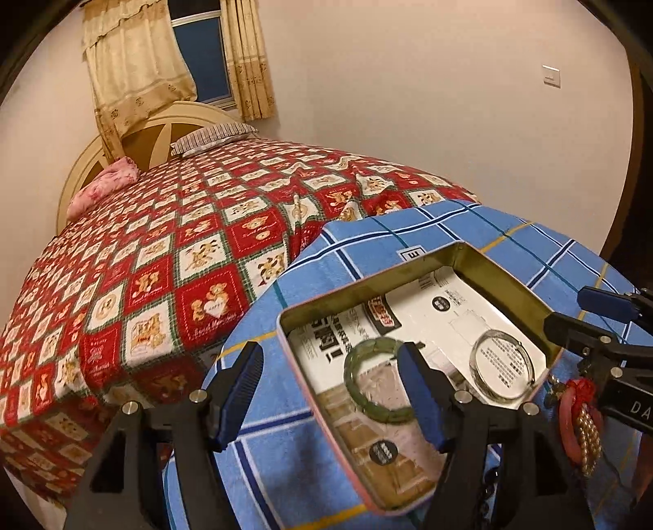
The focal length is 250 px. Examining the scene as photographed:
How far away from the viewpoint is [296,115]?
1.979 meters

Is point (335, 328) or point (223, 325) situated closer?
point (335, 328)

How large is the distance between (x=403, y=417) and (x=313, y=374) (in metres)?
0.075

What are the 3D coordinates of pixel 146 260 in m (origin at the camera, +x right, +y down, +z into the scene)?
(-0.313, -0.035, 0.348)

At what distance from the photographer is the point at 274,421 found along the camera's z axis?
15.5 cm

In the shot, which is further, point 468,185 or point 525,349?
point 468,185

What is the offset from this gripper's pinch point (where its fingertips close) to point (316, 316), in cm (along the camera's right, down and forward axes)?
(-0.9, -0.6, 6.8)

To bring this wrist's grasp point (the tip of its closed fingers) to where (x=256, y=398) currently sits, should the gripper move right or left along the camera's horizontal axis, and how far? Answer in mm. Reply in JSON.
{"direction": "left", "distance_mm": 54}

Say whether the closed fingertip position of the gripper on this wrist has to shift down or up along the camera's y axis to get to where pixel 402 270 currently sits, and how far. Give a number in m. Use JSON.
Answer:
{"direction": "up", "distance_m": 0.044}

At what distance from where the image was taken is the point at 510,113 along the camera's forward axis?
75.8 centimetres

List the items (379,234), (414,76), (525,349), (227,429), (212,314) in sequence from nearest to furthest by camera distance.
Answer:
(227,429), (525,349), (212,314), (379,234), (414,76)

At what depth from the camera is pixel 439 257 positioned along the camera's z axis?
23.0 cm

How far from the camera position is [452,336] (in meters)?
0.199

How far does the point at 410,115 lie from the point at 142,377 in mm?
1723

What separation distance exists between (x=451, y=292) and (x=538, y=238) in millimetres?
210

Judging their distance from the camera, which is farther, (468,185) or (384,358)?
(468,185)

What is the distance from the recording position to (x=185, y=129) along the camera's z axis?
1455mm

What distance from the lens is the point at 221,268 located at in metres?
0.317

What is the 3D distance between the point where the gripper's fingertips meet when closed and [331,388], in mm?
62

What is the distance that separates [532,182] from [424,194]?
96.7 cm

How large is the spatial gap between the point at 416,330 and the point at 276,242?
22.8cm

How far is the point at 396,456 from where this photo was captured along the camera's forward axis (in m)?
0.131

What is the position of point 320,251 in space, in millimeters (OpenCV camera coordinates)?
(-9, -34, 286)

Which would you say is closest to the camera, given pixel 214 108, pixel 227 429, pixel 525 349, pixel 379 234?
pixel 227 429

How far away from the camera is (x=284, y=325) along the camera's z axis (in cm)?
18.2

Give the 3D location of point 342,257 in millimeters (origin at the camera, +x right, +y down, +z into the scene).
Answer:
(14, -25, 271)

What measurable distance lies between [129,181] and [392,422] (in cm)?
181.0
